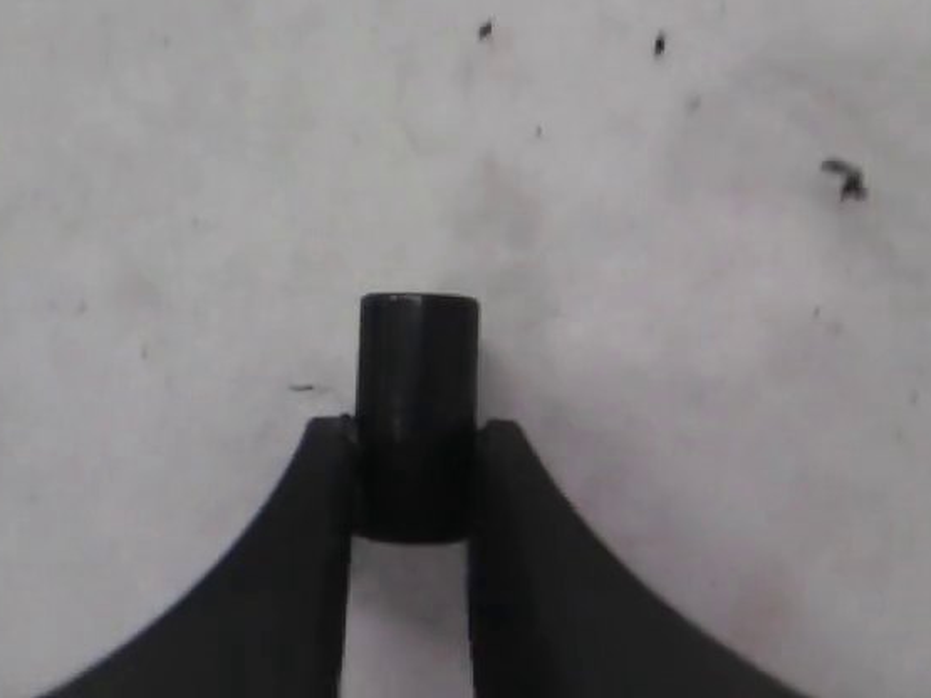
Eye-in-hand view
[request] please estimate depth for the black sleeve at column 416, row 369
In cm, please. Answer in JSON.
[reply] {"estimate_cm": 11.4}
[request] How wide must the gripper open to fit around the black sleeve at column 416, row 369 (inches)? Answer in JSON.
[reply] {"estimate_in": 0.7}
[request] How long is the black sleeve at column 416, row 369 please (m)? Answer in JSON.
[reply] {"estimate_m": 0.034}
